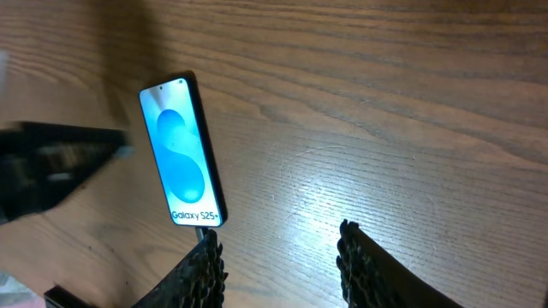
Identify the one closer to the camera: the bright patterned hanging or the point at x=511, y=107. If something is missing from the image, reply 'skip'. skip
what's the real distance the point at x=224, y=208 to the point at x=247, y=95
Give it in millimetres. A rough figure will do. I'd say 121 millimeters.
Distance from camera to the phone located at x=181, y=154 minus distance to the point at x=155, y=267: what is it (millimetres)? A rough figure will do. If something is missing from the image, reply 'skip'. Looks like -81 millimeters.
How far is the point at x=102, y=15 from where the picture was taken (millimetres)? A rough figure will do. Depth: 302 millimeters.
